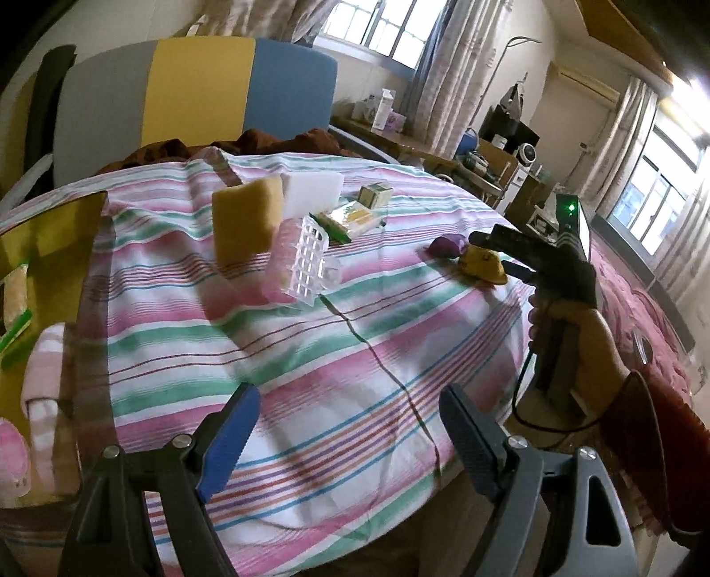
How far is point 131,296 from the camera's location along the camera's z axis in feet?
0.531

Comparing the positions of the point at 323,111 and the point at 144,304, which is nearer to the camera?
the point at 144,304

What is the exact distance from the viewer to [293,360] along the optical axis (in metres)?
0.177

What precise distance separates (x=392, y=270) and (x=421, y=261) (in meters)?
0.064

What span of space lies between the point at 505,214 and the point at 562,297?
2758 millimetres

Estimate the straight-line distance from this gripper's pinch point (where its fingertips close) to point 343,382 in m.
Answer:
0.049

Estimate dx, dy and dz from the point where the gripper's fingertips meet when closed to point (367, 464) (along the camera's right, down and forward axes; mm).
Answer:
(12, 59, 17)

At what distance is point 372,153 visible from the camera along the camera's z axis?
828 mm

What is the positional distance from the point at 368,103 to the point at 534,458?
1557 mm

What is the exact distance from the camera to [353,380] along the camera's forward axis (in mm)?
180

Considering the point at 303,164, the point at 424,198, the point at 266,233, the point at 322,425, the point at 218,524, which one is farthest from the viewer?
the point at 424,198

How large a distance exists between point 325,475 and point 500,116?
273.5 centimetres

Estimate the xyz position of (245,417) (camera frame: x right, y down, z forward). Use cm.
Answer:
(-4.1, 4.3, 9.7)

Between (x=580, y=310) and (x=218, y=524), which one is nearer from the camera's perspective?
(x=218, y=524)

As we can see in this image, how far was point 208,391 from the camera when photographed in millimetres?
145

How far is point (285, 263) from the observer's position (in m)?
0.183

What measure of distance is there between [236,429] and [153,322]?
0.124 m

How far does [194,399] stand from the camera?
0.137 metres

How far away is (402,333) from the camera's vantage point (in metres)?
0.227

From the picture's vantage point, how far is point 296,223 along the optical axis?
0.193 meters

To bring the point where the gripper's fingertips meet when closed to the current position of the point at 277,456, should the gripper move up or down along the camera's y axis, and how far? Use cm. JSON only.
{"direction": "down", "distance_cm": 4.8}

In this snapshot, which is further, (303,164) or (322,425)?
(303,164)

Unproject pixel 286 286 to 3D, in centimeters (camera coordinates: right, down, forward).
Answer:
(-4.2, -1.6, 18.0)

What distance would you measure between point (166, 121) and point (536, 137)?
9.867ft

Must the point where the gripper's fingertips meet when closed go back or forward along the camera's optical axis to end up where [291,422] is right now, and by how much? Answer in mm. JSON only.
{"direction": "forward", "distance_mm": 21}

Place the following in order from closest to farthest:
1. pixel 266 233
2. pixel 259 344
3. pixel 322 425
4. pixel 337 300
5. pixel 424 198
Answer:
pixel 322 425 < pixel 259 344 < pixel 266 233 < pixel 337 300 < pixel 424 198

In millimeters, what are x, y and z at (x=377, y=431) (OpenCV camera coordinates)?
(19, 78, 162)
